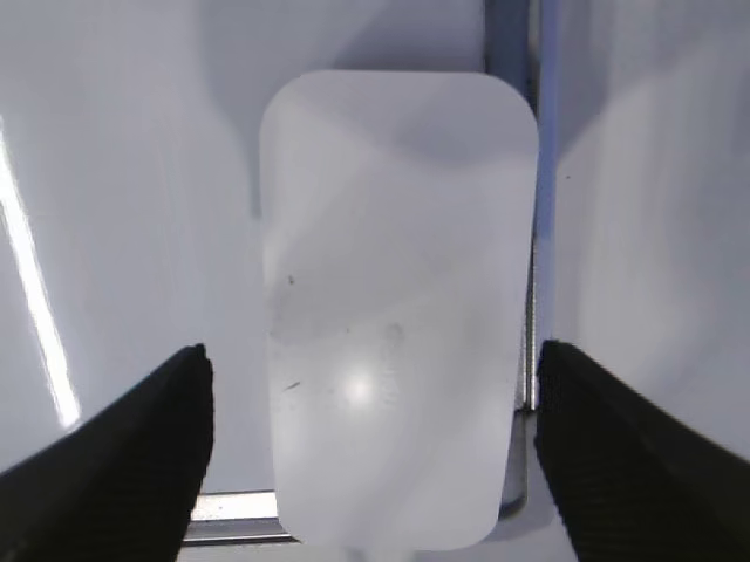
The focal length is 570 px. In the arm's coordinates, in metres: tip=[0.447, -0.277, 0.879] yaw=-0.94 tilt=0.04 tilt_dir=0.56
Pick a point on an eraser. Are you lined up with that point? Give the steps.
Eraser: at (397, 305)
Going straight down, the gripper lands at: (369, 321)
Gap right in the image ≈ 0.007 m
Gap up in the image ≈ 0.003 m
Image right, in the arm's axes = (cos(yaw), sin(yaw)) = (cos(-0.94), sin(-0.94)) = (0.590, -0.808)
Image up, in the arm's axes = (-sin(yaw), cos(yaw)) = (0.808, 0.590)
Move = gap right × image right + gap up × image up = 0.007 × (0.590, -0.808) + 0.003 × (0.808, 0.590) = (0.007, -0.004) m
Goal = tip + move = (0.447, -0.277) + (0.007, -0.004) = (0.454, -0.281) m
Distance to move = √(0.007² + (-0.004)²) = 0.008 m
Lined up (within 0.02 m)? 0.008 < 0.02, so yes
